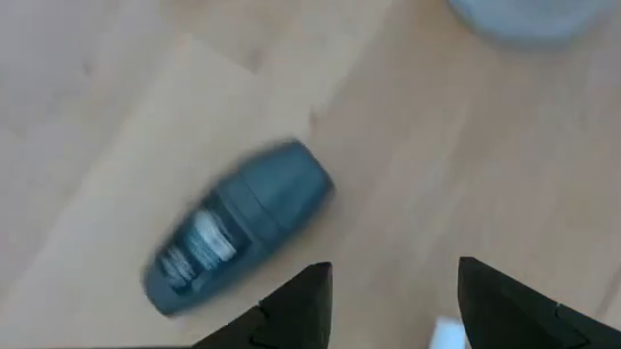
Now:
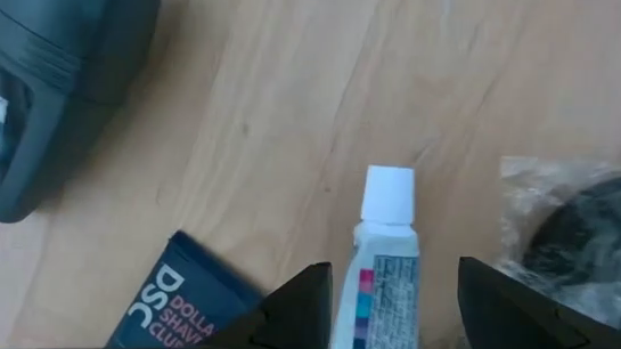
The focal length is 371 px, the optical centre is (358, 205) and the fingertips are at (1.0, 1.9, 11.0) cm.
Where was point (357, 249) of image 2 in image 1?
out of view
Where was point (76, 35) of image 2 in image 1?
[281, 210]
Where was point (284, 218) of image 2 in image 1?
[371, 340]
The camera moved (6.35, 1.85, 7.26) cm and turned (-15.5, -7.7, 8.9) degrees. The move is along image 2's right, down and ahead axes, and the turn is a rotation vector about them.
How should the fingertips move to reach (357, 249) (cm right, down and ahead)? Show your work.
Match in image 1: out of view, so can't triangulate
Estimated depth ≈ 11.8 cm
Right of the camera = (x - centre x) × depth / focal length = (357 - 358) × 11.8 / 371 = 0.0 cm
Down from the camera = (y - centre y) × depth / focal length = (249 - 205) × 11.8 / 371 = 1.4 cm
Offset = (right, down, depth) - fingertips = (0.0, 1.4, 11.8) - (1.0, 1.9, 11.0) = (-1.0, -0.5, 0.8) cm
Is that point where the fingertips would close? maybe
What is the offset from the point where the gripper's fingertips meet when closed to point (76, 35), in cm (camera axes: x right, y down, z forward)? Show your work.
Match in image 1: (281, 210)
Lens distortion: small
Without the rotation = (281, 210) rotated by (15.5, 7.7, -8.9) degrees = (324, 117)
Shift in x = 324 - 76 = 248 px
Pixels from centre = 324 - 358 = -34 px
Depth = (focal length × move right - pixels from centre × move ahead) / shift = (371 × 6.35 - (-34) × 7.26) / 248 = (2355.85 - (-246.84)) / 248 = 2602.69 / 248 = 10.5 cm
Right of the camera = (x - centre x) × depth / focal length = (76 - 358) × 10.5 / 371 = -8.0 cm
Down from the camera = (y - centre y) × depth / focal length = (35 - 205) × 10.5 / 371 = -4.8 cm
Offset = (right, down, depth) - fingertips = (-8.0, -4.8, 10.5) - (1.0, 1.9, 11.0) = (-9.0, -6.7, -0.5) cm
Is that point where the fingertips would close? no
